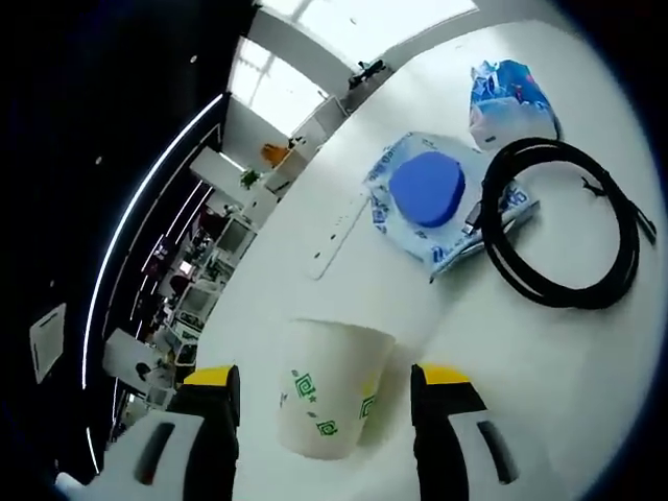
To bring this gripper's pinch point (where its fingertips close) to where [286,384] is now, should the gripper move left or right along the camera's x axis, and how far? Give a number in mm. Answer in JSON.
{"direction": "left", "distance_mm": 25}

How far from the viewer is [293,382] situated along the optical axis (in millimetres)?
115

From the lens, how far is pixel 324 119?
1.738m

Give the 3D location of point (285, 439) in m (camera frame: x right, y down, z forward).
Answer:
(-0.029, 0.113, 0.105)

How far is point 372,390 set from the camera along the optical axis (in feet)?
0.358

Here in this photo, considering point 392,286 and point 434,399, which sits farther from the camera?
point 392,286

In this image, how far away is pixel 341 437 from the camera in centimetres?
9.6

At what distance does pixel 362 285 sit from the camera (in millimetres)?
224

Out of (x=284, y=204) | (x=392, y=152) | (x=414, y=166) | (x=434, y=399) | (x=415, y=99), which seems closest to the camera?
(x=434, y=399)

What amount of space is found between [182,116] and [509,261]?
415.7 cm

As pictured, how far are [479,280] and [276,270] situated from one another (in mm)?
396

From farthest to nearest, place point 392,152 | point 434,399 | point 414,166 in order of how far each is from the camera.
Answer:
point 392,152
point 414,166
point 434,399

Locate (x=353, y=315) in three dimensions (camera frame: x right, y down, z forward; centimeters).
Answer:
(2.2, 5.2, 20.9)

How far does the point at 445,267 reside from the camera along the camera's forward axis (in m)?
0.131

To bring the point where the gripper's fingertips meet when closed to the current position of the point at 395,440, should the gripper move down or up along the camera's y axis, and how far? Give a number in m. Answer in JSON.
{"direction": "down", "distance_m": 0.068}

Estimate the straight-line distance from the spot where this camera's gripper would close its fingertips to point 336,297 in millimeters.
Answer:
122

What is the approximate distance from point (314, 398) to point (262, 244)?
66.0 centimetres

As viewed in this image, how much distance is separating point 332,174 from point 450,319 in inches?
19.28

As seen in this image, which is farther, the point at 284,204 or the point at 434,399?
the point at 284,204

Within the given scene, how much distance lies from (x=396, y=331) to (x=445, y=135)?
274mm

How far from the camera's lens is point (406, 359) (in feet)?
0.464

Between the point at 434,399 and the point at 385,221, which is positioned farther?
the point at 385,221

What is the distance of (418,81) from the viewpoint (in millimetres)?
512

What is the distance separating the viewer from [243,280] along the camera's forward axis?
0.656 metres

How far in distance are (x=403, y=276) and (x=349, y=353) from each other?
102mm

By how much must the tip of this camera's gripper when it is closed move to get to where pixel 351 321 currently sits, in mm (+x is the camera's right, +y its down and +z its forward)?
(22, 7, 82)

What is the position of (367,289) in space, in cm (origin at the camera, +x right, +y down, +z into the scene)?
(3.6, 2.7, 21.4)
